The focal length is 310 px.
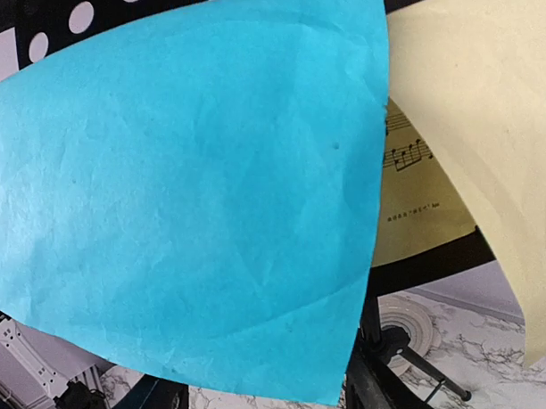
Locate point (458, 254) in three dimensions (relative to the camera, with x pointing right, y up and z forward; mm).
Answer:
(96, -26, 139)

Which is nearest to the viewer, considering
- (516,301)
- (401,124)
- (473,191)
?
(473,191)

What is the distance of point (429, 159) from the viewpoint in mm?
143

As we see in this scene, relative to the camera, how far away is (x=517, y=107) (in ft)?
0.256

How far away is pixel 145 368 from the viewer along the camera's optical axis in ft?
0.241

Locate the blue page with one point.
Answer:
(179, 187)

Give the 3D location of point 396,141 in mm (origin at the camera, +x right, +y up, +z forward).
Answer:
(62, 32, 144)

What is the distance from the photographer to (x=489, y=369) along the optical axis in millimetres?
411

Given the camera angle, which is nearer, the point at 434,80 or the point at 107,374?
the point at 434,80

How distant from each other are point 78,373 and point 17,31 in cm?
91.5

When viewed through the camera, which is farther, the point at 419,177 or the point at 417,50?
the point at 419,177

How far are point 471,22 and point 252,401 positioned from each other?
0.650 m

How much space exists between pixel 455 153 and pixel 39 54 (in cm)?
24.8

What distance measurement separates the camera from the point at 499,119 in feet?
0.259

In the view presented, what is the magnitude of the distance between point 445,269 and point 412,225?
0.095ft

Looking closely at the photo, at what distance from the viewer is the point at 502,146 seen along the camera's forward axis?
0.079m

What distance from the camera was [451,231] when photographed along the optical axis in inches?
5.69

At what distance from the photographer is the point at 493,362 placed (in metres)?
0.418
